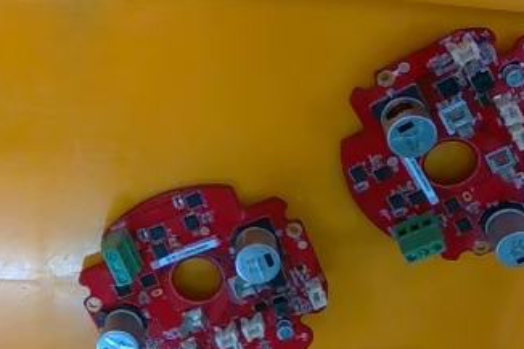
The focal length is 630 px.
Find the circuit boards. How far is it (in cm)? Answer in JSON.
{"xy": [200, 287], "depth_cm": 25.2}
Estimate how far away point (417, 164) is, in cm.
23.1
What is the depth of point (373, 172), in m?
0.23
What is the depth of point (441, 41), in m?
0.21
